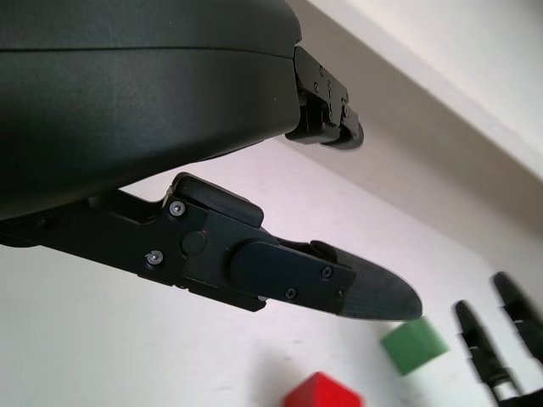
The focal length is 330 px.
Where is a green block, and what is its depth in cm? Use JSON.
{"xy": [413, 346], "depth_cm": 34.4}
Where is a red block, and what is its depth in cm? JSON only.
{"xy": [323, 393], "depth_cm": 22.9}
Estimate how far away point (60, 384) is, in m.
0.196
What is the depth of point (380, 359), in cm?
34.9
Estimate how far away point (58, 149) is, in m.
0.046
